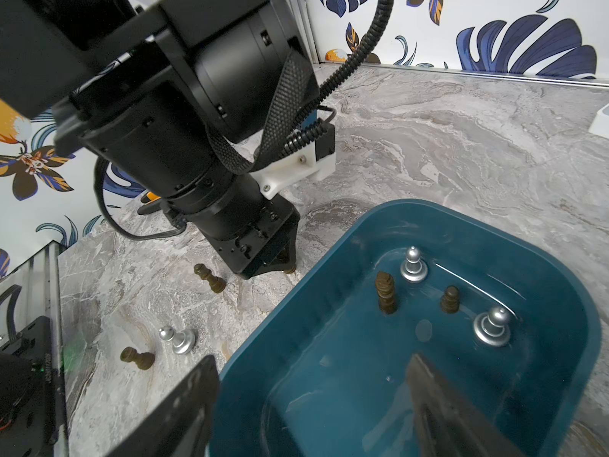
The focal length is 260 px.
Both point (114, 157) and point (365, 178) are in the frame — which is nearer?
point (114, 157)

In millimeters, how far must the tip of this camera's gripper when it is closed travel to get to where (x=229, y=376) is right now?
126

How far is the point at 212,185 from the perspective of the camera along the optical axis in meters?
0.16

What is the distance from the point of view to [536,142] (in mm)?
304

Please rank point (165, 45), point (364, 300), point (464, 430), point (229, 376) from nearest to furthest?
1. point (464, 430)
2. point (165, 45)
3. point (229, 376)
4. point (364, 300)

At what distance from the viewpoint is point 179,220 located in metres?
0.17

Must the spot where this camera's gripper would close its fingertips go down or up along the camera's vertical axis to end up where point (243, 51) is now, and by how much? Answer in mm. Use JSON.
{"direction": "up", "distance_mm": 125}

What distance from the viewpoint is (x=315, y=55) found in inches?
29.09

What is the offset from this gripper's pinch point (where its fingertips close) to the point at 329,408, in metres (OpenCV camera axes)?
(0.016, 0.088, 0.114)

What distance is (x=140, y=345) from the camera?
31.4 centimetres

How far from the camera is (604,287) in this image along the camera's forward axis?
19.9 cm

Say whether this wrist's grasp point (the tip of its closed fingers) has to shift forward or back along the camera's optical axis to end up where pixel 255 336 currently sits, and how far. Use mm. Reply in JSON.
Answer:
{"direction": "forward", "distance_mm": 105}

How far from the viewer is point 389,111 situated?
44.5 cm

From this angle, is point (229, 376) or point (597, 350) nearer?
point (597, 350)

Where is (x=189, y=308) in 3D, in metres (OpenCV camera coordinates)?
(-0.141, 0.091, 0.322)

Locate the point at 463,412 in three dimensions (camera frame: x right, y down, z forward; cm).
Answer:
(4.1, 4.4, 6.5)

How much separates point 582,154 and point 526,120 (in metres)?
0.08

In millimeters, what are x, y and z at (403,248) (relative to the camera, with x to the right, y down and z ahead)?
(107, 20, 271)

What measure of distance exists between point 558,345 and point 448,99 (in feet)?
1.23

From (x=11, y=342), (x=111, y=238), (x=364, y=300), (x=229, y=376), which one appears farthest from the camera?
(x=111, y=238)

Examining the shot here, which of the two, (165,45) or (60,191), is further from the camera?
(60,191)

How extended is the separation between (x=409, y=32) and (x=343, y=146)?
0.31 m

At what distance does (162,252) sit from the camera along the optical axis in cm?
40.3

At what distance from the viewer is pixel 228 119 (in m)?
0.13

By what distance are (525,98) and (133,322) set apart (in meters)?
0.61

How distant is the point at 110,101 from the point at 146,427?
0.423ft

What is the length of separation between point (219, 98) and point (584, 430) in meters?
0.29
